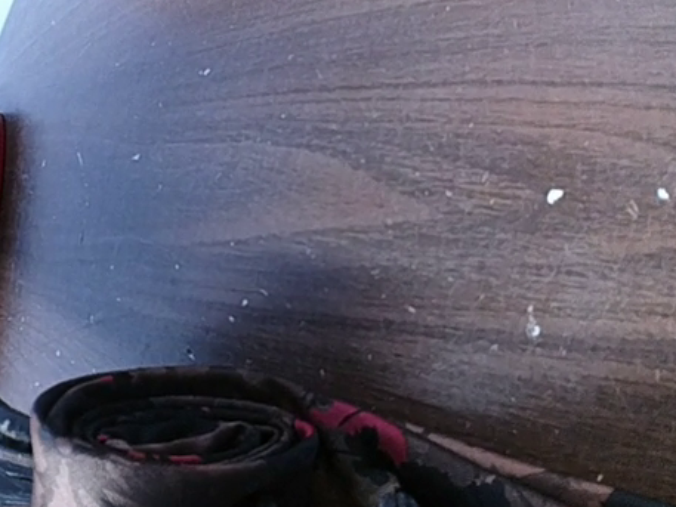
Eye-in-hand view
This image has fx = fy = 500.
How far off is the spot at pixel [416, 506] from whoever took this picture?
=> Approx. 8.5 cm
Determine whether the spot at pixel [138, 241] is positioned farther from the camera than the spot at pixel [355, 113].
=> Yes
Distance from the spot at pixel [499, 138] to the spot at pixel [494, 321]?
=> Approx. 3.8 cm
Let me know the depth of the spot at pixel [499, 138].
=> Approx. 10.0 cm
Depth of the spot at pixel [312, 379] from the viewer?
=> Approx. 11.9 cm
